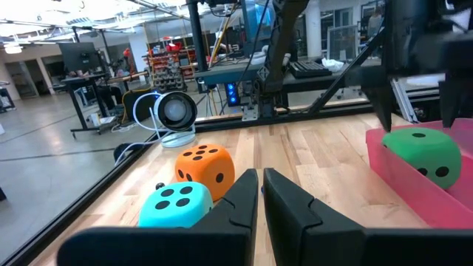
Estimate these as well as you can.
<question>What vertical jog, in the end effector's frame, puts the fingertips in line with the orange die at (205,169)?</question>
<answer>Shift 0.128 m down.</answer>
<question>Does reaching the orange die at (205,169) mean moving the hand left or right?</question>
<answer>From what I can see, left.</answer>
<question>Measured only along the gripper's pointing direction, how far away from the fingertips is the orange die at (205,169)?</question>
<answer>0.247 m from the fingertips.</answer>
